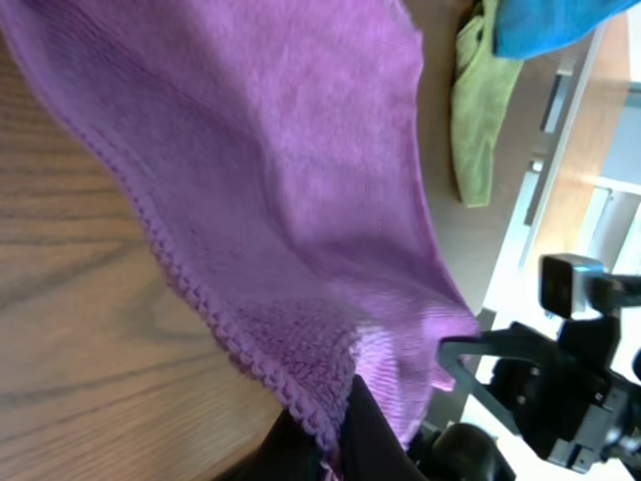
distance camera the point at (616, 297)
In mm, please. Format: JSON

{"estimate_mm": 280}

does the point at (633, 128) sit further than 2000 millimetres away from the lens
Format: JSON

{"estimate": true}

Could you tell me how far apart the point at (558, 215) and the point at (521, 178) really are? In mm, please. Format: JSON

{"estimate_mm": 709}

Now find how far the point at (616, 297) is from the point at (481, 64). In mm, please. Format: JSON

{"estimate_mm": 248}

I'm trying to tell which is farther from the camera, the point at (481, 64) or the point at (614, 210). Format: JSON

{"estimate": "point at (614, 210)"}

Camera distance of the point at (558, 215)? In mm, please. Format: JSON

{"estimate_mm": 1402}

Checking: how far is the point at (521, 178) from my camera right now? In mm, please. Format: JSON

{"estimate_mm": 818}

